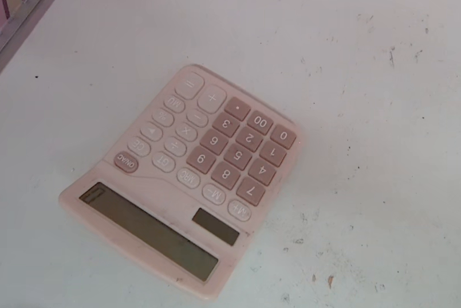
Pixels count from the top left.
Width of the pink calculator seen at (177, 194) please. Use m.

Roughly 0.120 m.

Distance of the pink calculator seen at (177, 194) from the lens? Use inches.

Roughly 10.7 in.

